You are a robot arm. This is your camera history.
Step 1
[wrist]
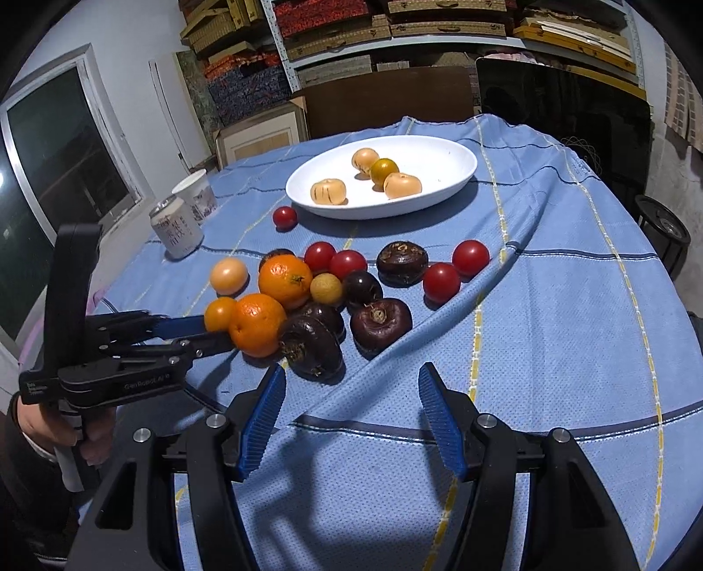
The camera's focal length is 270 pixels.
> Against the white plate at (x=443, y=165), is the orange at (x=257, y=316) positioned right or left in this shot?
Left
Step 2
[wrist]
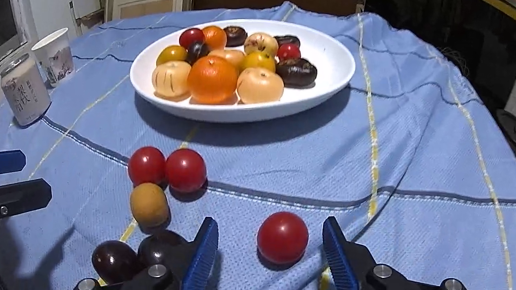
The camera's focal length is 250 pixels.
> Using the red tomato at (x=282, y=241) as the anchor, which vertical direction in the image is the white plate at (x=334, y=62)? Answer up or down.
Up
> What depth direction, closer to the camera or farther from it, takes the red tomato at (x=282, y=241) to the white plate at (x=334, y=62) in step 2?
Farther
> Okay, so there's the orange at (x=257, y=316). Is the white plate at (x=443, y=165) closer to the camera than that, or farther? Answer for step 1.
Farther
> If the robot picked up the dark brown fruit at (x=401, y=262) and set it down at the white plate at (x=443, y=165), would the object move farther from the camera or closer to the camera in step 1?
Farther
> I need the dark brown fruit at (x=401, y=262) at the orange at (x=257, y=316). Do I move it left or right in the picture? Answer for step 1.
Left
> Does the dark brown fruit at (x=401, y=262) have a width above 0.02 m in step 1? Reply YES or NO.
YES
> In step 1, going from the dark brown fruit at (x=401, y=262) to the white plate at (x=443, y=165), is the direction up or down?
Up
